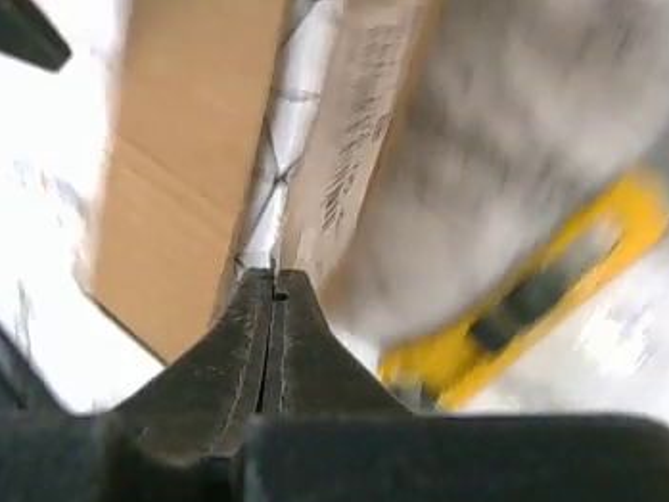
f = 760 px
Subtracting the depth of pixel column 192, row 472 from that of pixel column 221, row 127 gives 0.181 m.
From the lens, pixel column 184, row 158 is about 0.238 m away.
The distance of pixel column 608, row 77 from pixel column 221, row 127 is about 0.131 m.
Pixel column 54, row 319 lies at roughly 0.406 m from the camera.
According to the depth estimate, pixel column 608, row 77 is 0.252 m from the camera.
